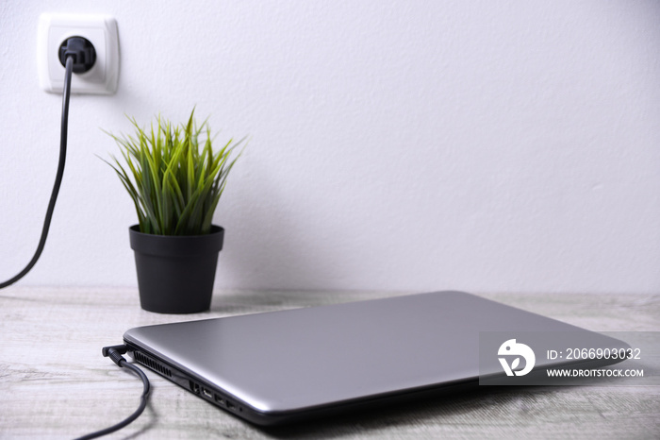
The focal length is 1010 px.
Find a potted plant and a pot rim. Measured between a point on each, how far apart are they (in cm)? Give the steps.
Potted plant: at (173, 210), depth ≈ 100.7 cm
Pot rim: at (176, 243), depth ≈ 99.6 cm
Gap across the image ≈ 3.3 cm
Depth gap = 100.7 - 99.6 = 1.1 cm
Straight-line distance = √(gap across the image² + depth gap²) = √(3.3² + 1.1²) = 3.5 cm
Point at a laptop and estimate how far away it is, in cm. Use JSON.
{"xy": [346, 352], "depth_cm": 83.5}
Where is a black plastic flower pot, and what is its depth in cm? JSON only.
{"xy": [175, 270], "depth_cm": 100.5}
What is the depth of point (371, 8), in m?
1.126
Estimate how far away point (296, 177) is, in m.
1.141
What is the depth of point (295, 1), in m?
1.112
